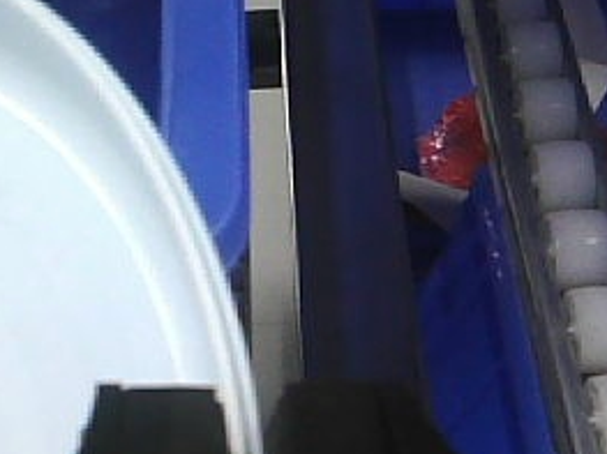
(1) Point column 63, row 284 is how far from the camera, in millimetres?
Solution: Around 148 millimetres.
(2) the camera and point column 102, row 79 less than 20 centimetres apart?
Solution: Yes
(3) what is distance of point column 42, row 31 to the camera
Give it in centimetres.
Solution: Its depth is about 14.3 centimetres.
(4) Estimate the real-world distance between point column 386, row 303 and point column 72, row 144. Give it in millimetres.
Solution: Estimated: 266 millimetres.
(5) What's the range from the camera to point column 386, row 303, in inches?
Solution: Looks like 16.1 inches.
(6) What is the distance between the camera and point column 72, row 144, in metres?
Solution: It's 0.151 metres away.
